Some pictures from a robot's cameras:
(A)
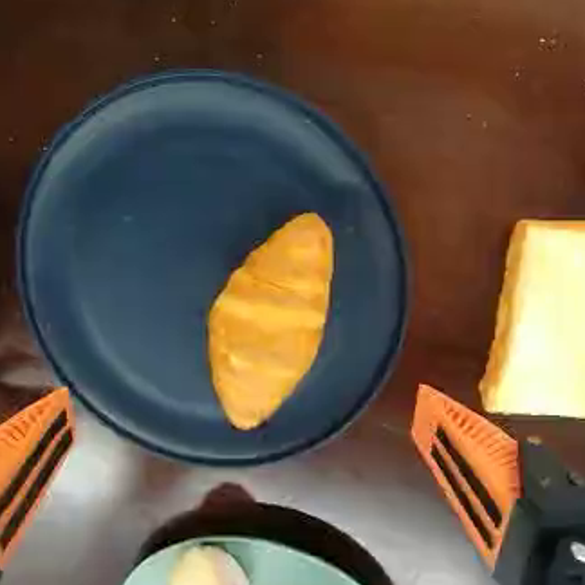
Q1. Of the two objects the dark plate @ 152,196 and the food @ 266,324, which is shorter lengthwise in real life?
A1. the food

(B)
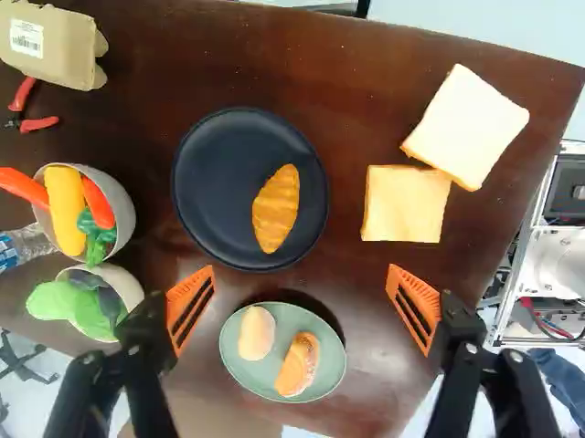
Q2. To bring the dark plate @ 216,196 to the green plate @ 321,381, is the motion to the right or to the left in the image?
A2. right

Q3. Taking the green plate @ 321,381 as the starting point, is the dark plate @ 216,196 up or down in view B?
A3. up

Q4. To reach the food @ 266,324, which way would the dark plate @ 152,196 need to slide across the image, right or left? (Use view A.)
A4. right

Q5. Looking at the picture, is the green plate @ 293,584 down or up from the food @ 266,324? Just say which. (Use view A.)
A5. down

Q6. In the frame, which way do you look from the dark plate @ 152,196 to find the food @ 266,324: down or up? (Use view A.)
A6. down

